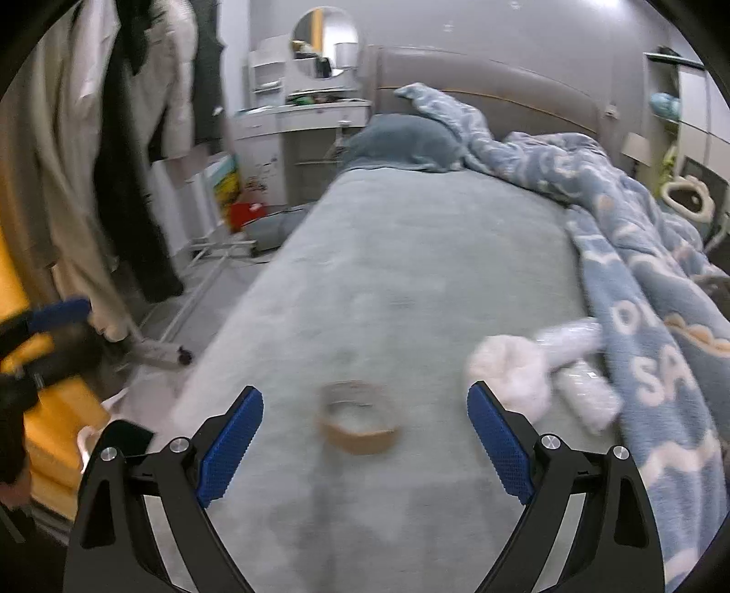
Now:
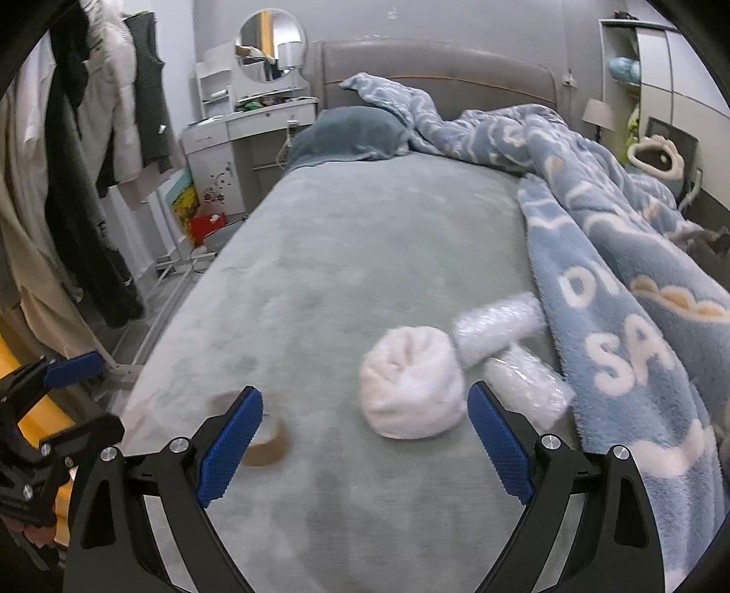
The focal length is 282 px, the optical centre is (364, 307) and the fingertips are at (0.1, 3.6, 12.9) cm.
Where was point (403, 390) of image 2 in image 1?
[511, 387]
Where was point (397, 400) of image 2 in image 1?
[509, 395]
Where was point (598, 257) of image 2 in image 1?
[642, 294]
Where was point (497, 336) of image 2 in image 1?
[570, 350]
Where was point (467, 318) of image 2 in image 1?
[546, 333]
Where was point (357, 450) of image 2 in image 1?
[459, 441]
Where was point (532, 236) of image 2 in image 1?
[587, 268]
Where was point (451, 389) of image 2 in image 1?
[542, 389]
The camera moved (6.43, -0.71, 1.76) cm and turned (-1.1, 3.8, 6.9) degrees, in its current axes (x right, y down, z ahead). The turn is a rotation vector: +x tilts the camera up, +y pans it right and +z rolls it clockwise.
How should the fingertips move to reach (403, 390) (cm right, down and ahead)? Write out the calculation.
In image 1: (511, 387)
Lens distortion: too large to triangulate
Estimated depth ≈ 13.6 cm
Right of the camera ≈ 1.9 cm
Down from the camera ≈ 4.2 cm
Offset = (right, down, depth) - fingertips = (1.9, 4.2, 13.6) - (0.1, 3.6, 12.9) = (1.8, 0.6, 0.7) cm
Is that point where the fingertips would close? maybe
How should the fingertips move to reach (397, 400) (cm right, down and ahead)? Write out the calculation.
In image 1: (509, 395)
Lens distortion: too large to triangulate
Estimated depth ≈ 13.4 cm
Right of the camera ≈ 1.6 cm
Down from the camera ≈ 4.7 cm
Offset = (right, down, depth) - fingertips = (1.6, 4.7, 13.4) - (0.1, 3.6, 12.9) = (1.5, 1.1, 0.5) cm
Is that point where the fingertips would close? maybe
